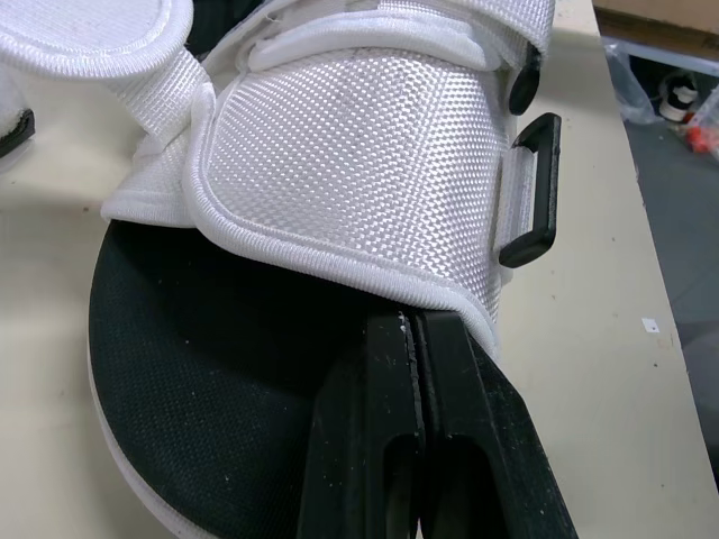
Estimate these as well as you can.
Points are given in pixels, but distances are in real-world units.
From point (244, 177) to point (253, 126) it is 0.6 inches.
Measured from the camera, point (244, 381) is 3.7 inches away.
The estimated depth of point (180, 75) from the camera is 4.2 inches.
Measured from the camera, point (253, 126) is 3.7 inches away.
